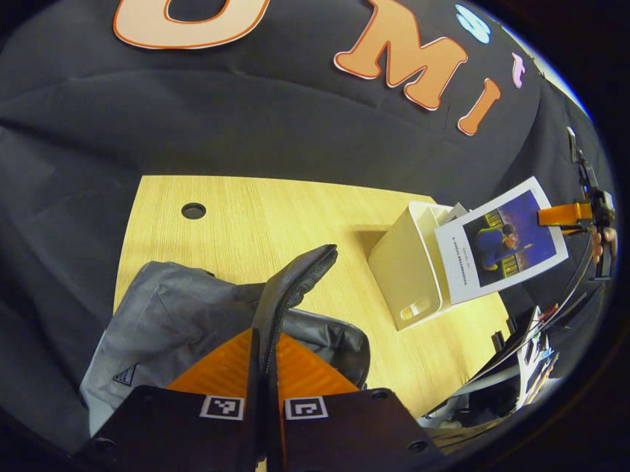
What's nearer the camera in this picture, the spot at (441, 112) or the spot at (323, 316)? Answer: spot at (323, 316)
How far away does the grey fabric schoolbag at (170, 319) sit from the point where this was shot? Use cm. Answer: 28.6
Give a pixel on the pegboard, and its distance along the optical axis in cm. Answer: pegboard not found
